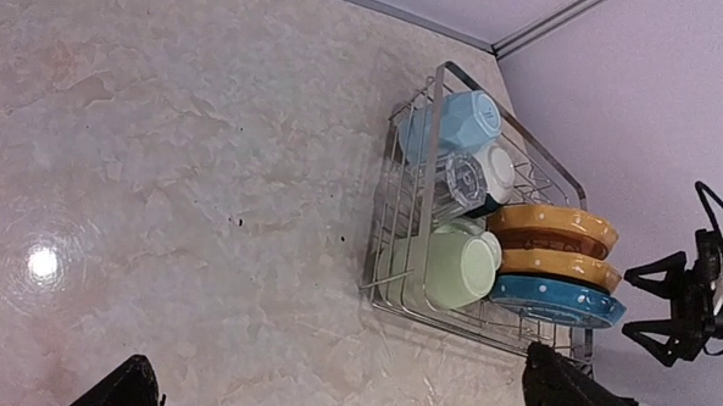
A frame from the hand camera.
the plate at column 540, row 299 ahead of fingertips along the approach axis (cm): 26
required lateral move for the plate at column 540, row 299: right
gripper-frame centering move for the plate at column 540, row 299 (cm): right by 23, down by 24
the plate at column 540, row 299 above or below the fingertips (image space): above
